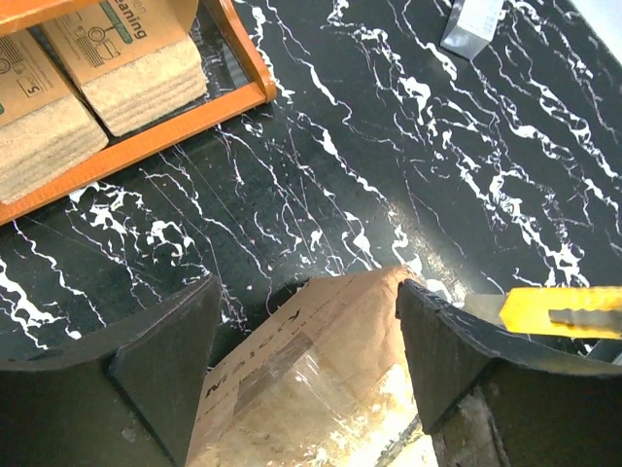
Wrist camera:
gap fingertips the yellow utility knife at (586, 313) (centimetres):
11
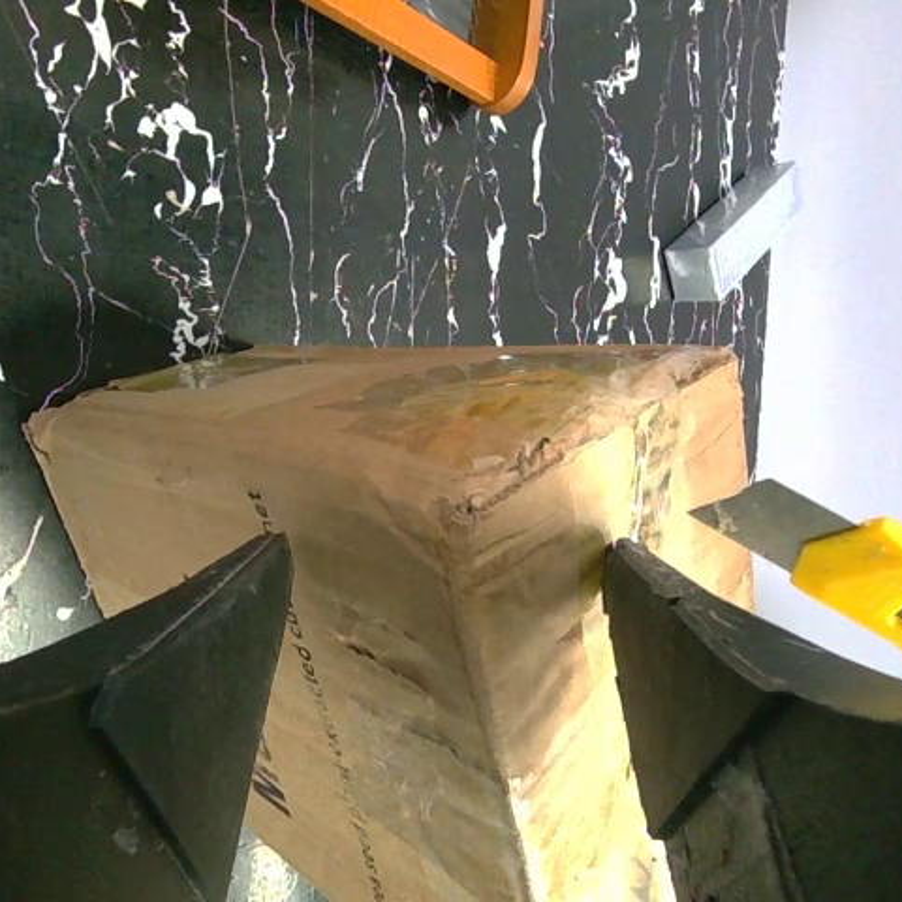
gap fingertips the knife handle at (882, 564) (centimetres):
8
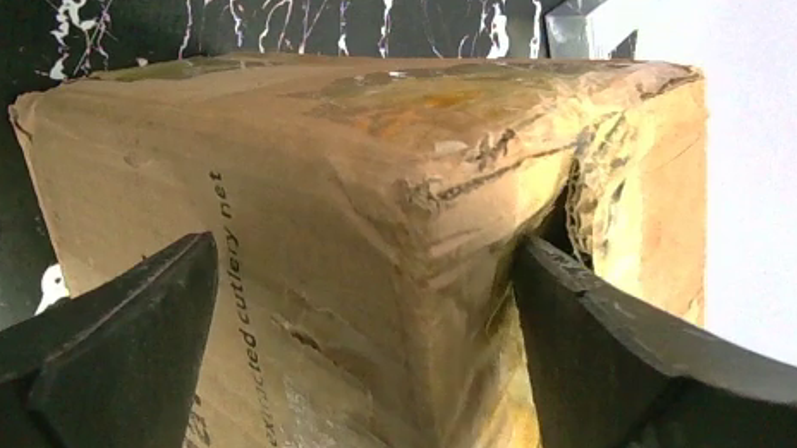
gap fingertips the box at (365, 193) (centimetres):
4
